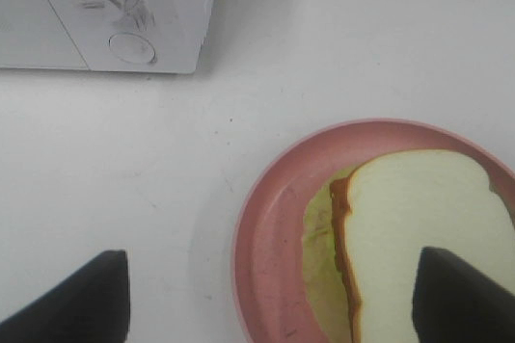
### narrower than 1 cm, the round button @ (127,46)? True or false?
false

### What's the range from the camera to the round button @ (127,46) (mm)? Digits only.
379

